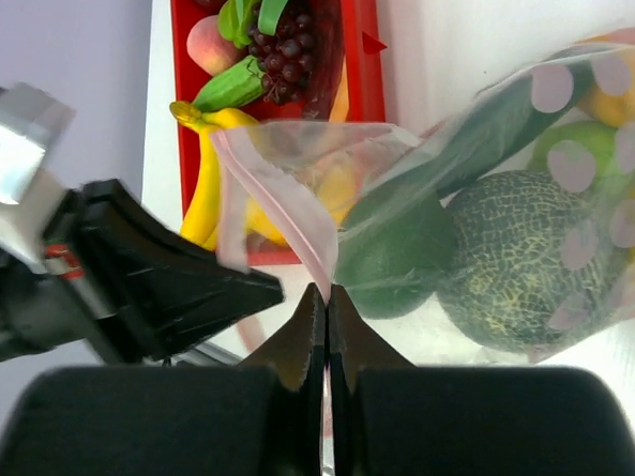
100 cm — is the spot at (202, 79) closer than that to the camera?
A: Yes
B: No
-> A
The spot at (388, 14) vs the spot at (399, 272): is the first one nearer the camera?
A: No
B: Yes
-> A
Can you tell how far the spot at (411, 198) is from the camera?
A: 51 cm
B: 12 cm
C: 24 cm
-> C
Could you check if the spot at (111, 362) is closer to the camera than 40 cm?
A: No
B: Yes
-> B
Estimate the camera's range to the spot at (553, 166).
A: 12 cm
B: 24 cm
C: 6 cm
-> B
